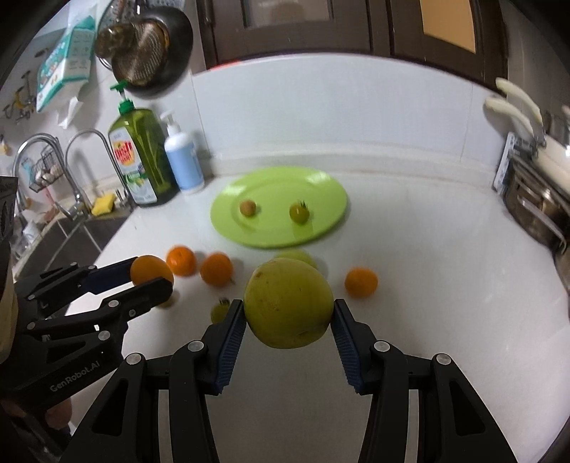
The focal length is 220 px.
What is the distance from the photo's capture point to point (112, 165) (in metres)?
0.482

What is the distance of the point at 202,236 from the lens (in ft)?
1.083

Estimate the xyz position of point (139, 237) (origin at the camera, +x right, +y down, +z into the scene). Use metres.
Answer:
(-0.285, -0.016, 0.353)

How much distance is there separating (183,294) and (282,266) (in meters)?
0.201

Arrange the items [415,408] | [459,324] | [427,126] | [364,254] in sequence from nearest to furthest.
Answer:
[415,408], [459,324], [364,254], [427,126]

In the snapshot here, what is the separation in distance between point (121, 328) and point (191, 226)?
288 millimetres

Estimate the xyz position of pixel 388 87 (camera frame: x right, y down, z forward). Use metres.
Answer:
(0.190, -0.297, 0.304)

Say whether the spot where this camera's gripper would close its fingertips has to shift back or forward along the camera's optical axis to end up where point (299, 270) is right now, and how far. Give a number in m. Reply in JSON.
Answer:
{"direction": "back", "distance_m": 0.021}

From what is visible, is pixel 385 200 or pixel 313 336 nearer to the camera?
pixel 313 336

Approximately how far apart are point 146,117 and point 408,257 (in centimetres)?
51.2

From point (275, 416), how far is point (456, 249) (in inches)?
12.53

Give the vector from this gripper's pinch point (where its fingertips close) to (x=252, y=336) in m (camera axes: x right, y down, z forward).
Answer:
(-0.037, 0.057, 0.080)

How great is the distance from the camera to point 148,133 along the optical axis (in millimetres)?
324

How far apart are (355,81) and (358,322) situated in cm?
41.2

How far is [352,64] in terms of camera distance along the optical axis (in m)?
0.286

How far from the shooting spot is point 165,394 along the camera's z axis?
16.1cm

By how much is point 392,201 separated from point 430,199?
0.086 meters

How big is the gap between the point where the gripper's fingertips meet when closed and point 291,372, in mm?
96

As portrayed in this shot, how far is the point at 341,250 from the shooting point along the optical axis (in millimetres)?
281

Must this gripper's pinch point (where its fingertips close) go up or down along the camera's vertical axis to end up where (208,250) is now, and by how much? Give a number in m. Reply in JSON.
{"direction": "up", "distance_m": 0.029}

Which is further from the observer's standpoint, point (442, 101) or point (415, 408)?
point (442, 101)

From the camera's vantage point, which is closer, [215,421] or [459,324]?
[215,421]

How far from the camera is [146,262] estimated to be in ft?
0.440

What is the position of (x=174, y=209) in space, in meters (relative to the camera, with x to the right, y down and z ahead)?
(-0.230, -0.071, 0.401)

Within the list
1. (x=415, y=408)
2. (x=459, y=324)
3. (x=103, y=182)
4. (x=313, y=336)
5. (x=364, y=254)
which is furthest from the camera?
(x=103, y=182)

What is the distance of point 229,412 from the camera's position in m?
0.153

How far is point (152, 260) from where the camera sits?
137 millimetres
